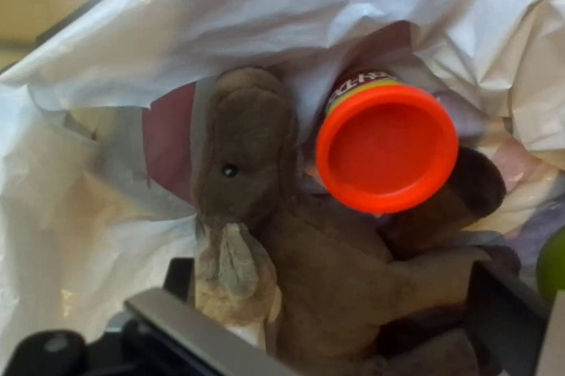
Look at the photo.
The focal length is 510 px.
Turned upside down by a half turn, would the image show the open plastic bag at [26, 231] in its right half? yes
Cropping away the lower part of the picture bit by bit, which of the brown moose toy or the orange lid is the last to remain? the orange lid
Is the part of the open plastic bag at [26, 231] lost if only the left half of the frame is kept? no
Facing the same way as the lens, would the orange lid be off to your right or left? right
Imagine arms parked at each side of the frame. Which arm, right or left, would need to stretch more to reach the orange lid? left
